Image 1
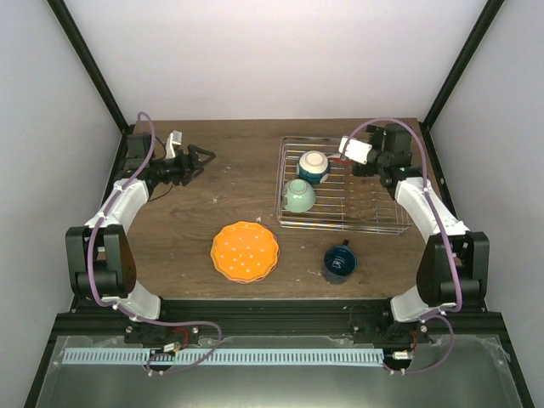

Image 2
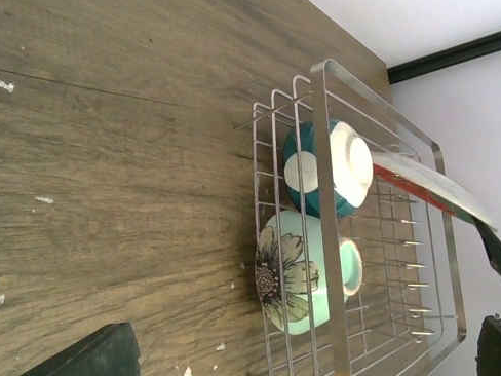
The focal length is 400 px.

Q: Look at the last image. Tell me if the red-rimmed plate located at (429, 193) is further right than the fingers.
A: Yes.
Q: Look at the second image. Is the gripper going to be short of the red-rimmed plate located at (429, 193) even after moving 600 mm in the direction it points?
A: No.
